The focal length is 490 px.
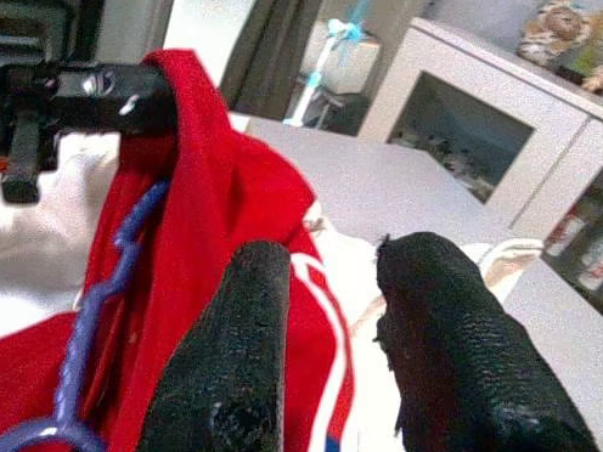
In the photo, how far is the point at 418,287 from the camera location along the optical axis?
0.261 feet

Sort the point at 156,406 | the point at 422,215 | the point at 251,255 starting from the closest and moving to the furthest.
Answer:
the point at 156,406, the point at 251,255, the point at 422,215

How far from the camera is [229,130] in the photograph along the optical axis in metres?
0.23

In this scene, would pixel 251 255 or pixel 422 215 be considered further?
pixel 422 215

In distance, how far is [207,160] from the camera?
0.21 metres

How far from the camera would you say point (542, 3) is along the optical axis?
44.73 inches

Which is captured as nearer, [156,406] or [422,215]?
[156,406]

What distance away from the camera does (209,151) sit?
214 mm

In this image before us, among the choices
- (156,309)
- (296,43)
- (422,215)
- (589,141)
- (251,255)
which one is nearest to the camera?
(251,255)

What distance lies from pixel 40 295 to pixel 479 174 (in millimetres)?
909

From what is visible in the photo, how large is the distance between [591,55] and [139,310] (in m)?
1.18

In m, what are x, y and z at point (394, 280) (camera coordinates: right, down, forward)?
(0.016, 0.010, 0.088)

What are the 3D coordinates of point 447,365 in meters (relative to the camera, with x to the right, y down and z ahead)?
(0.019, 0.018, 0.066)

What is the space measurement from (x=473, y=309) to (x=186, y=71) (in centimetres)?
18.5

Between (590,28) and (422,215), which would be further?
(590,28)

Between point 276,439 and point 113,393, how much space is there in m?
0.16

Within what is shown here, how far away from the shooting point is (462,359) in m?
0.07

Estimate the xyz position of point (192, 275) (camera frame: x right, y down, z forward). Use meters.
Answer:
(-0.042, 0.019, 0.189)

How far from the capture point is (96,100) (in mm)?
204

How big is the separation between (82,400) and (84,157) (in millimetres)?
202

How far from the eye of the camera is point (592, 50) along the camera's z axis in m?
1.07

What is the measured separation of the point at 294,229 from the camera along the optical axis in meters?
0.27

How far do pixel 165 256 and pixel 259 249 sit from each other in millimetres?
111
